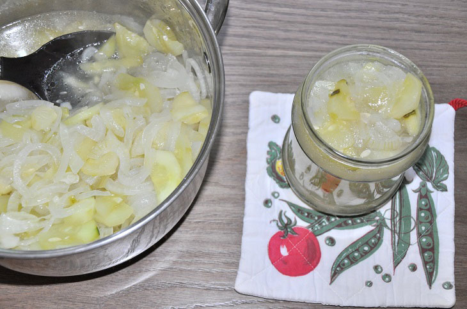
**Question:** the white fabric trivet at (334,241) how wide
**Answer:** 17.0 cm

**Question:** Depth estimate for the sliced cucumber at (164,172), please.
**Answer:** 51.0 cm

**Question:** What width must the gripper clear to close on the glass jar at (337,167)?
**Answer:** 9.0 cm

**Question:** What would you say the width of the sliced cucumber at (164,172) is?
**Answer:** 2.2 cm

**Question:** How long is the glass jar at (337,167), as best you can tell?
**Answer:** 12.8 cm

